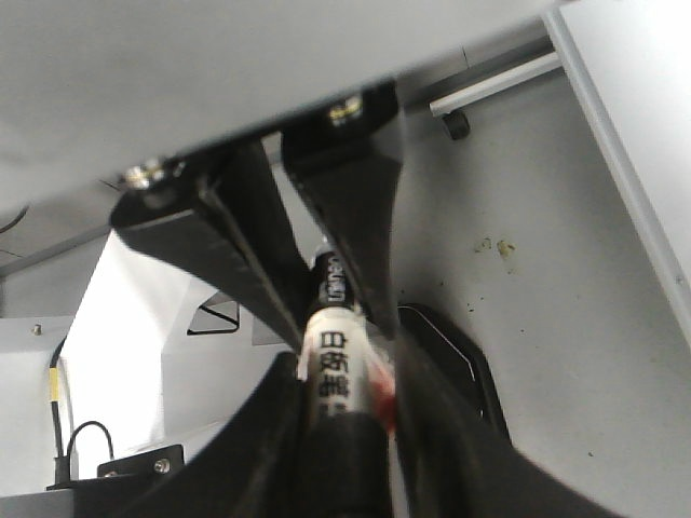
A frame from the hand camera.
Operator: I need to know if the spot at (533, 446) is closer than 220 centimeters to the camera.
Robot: yep
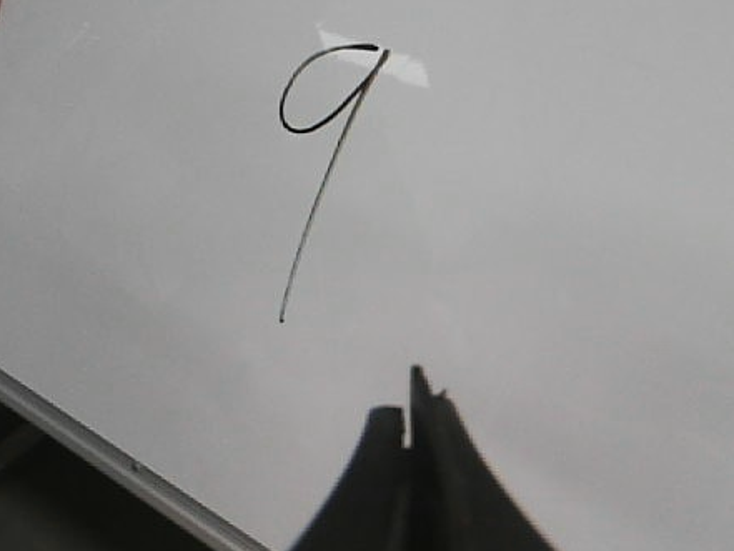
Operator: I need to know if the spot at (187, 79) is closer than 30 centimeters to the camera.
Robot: nope
